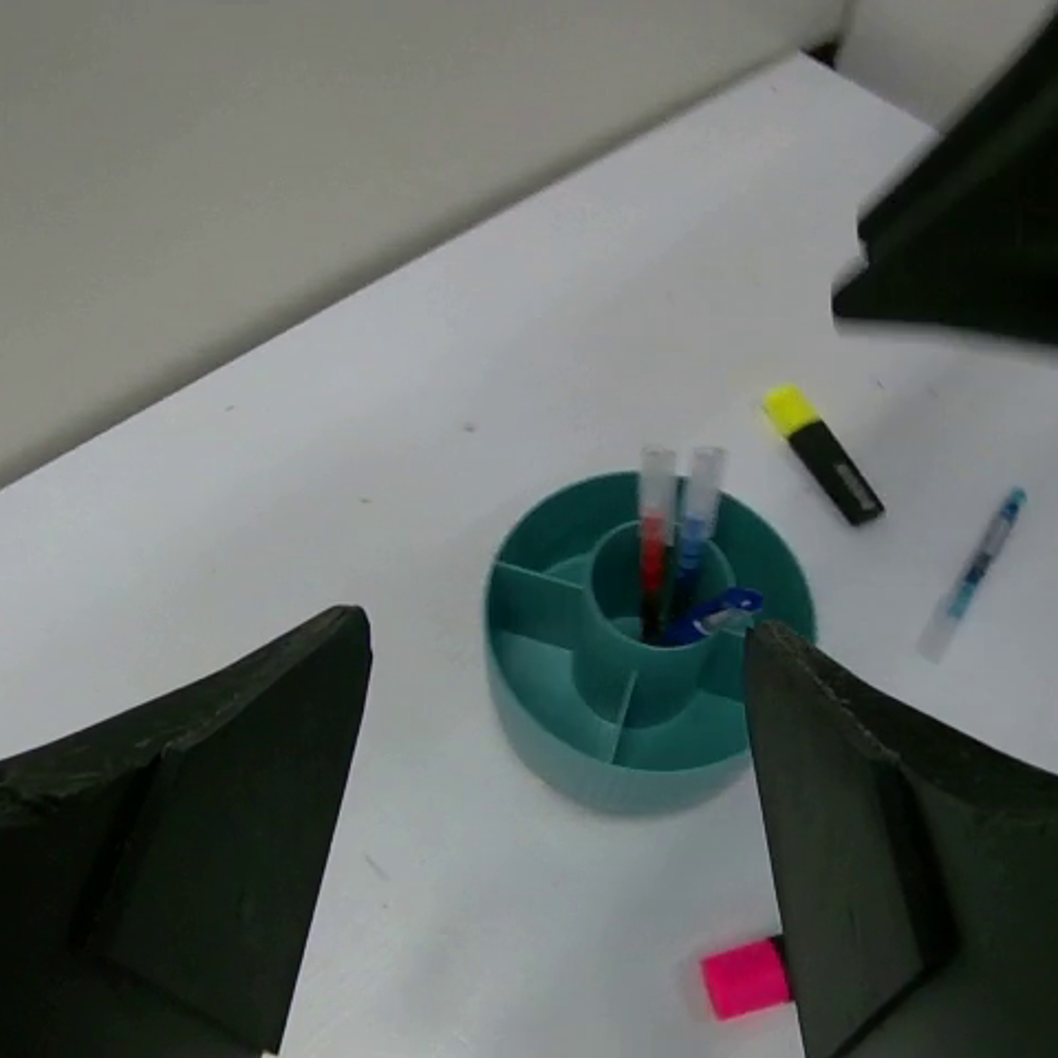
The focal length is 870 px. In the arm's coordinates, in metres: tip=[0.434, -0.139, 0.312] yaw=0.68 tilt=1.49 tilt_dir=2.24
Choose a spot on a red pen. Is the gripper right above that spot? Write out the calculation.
Red pen: at (655, 541)
Where the gripper would land: (531, 943)
Offset right in the image ≈ 0.046 m
Offset up in the image ≈ 0.139 m
Image right, in the arm's axes = (cos(yaw), sin(yaw)) = (cos(0.68), sin(0.68)) = (0.778, 0.629)
Image up, in the arm's axes = (-sin(yaw), cos(yaw)) = (-0.629, 0.778)
Move = offset right × image right + offset up × image up = 0.046 × (0.778, 0.629) + 0.139 × (-0.629, 0.778) = (-0.052, 0.137) m
Target = tip + move = (0.434, -0.139) + (-0.052, 0.137) = (0.382, -0.002) m
Distance to move = √((-0.052)² + 0.137²) = 0.147 m
Lined up (within 0.02 m)? 0.147 ≥ 0.02, so no
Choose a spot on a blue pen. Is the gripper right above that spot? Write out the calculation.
Blue pen: at (697, 512)
Where the gripper would land: (531, 943)
Offset right in the image ≈ 0.061 m
Offset up in the image ≈ 0.142 m
Image right, in the arm's axes = (cos(yaw), sin(yaw)) = (cos(0.68), sin(0.68)) = (0.778, 0.629)
Image up, in the arm's axes = (-sin(yaw), cos(yaw)) = (-0.629, 0.778)
Move = offset right × image right + offset up × image up = 0.061 × (0.778, 0.629) + 0.142 × (-0.629, 0.778) = (-0.042, 0.149) m
Target = tip + move = (0.434, -0.139) + (-0.042, 0.149) = (0.392, 0.010) m
Distance to move = √((-0.042)² + 0.149²) = 0.155 m
Lined up (within 0.02 m)? 0.155 ≥ 0.02, so no
